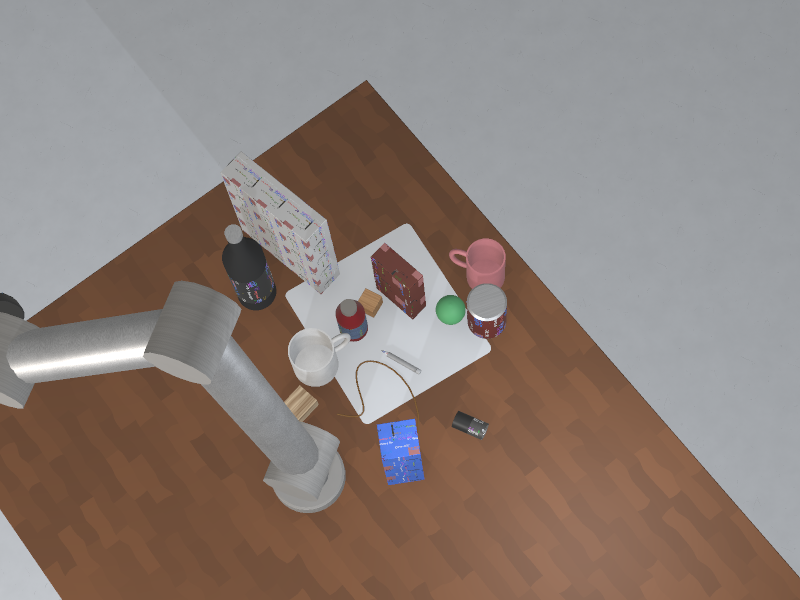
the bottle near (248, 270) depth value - 2.80 m
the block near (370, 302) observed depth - 2.94 m
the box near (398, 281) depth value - 2.81 m
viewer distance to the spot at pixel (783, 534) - 3.62 m
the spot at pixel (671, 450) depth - 2.85 m
